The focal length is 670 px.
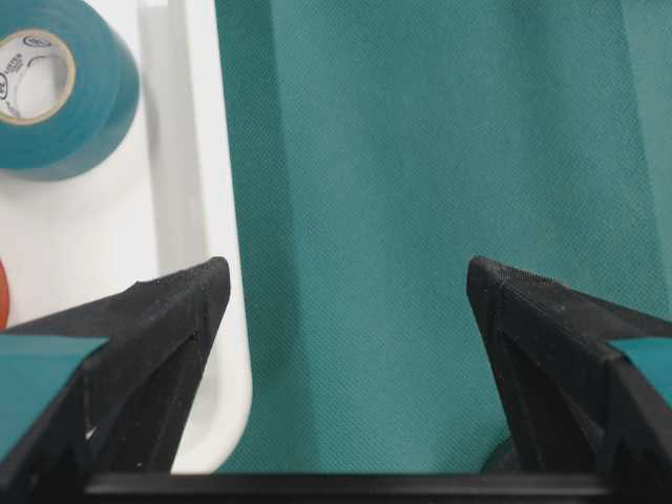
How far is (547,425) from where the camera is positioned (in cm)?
12.6

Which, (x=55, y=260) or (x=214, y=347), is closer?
(x=214, y=347)

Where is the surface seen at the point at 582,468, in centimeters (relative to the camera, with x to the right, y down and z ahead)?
(4.6, 3.9, 11.9)

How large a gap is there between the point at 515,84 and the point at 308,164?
0.270 feet

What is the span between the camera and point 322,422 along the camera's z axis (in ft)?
0.79

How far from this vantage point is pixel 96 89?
0.24 metres

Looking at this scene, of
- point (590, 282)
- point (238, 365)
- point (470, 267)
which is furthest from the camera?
point (590, 282)

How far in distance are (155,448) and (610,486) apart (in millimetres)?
81

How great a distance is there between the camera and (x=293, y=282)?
0.810 feet

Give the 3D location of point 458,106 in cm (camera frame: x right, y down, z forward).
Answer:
(5.0, -5.3, 24.9)

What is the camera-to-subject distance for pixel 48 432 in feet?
0.29

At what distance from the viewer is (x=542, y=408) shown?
0.13 meters

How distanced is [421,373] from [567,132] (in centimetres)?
10.2

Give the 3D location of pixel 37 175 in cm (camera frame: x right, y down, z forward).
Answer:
(-10.9, -2.7, 25.2)

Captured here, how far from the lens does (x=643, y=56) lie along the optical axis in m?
0.24

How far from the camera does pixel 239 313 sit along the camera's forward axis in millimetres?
207

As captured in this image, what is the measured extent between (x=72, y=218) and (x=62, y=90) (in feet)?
0.17

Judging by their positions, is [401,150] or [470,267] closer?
[470,267]

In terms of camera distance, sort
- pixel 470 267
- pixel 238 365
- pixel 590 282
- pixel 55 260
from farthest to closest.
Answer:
pixel 55 260 → pixel 590 282 → pixel 238 365 → pixel 470 267

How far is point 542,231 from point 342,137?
0.08m

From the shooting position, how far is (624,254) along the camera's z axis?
0.774 ft

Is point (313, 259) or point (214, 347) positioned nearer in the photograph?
point (214, 347)

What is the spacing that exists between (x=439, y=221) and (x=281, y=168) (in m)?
0.06
